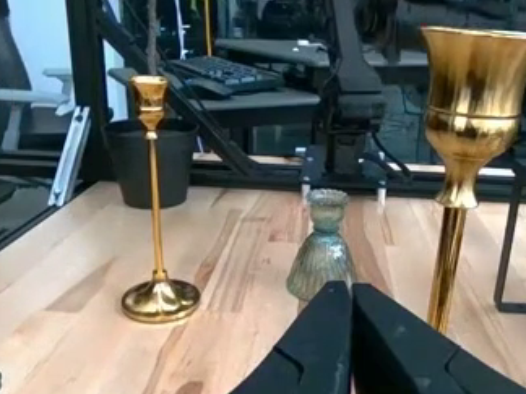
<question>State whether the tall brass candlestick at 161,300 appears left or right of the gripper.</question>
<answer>left</answer>
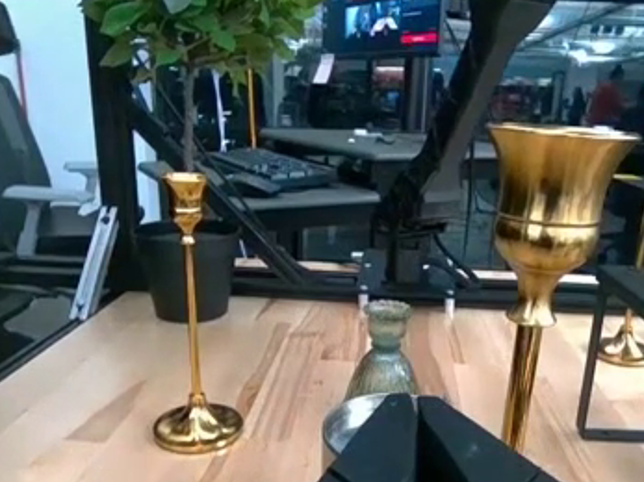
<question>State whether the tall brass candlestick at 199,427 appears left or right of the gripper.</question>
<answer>left</answer>
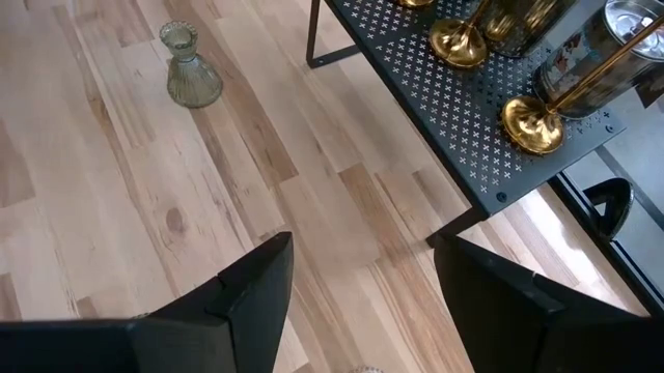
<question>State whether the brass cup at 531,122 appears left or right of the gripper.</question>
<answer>right</answer>
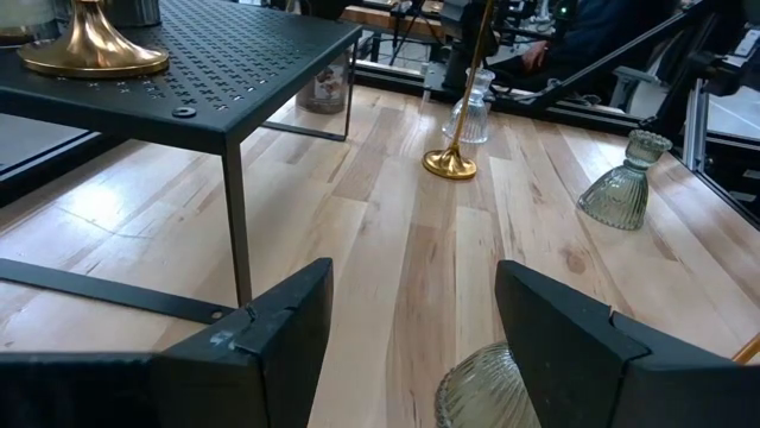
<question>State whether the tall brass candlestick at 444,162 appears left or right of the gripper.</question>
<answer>right</answer>
